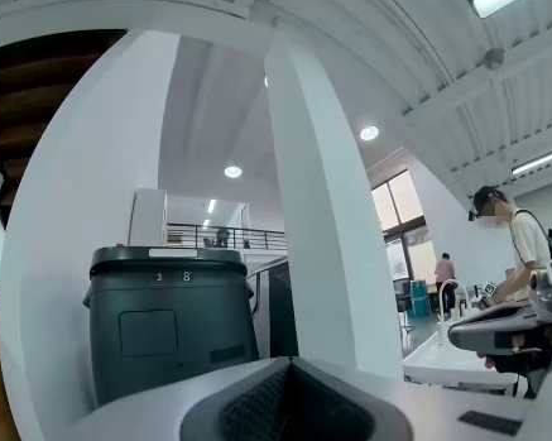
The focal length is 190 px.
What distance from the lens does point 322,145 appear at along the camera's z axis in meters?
0.552

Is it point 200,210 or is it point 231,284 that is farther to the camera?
point 200,210

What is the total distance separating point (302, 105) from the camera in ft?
2.116

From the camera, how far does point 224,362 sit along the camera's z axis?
0.464 m

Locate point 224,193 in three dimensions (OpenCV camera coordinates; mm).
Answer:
(-1655, -877, 6151)

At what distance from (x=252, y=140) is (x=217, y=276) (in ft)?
15.955

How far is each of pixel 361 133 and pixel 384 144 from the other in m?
0.877

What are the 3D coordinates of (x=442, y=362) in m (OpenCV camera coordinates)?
(0.683, 0.537, 0.470)

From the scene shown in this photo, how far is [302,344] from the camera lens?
47.8 cm

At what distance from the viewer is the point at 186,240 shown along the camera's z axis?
534.7 centimetres

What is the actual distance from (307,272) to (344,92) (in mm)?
1669

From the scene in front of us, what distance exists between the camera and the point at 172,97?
3.353 metres

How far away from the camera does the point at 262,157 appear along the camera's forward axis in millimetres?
5384

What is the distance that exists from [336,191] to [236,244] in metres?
5.924

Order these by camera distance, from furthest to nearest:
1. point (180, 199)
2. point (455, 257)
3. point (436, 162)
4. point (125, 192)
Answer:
point (180, 199)
point (455, 257)
point (436, 162)
point (125, 192)

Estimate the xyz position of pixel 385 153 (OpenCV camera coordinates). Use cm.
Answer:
(314.4, -207.1, 512.4)

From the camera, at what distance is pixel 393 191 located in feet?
18.151

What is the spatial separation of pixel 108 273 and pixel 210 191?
5.793m

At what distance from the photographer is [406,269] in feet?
15.397

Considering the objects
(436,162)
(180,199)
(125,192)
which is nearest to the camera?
(125,192)

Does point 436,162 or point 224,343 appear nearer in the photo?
point 224,343

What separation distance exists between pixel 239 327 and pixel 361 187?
0.598 metres
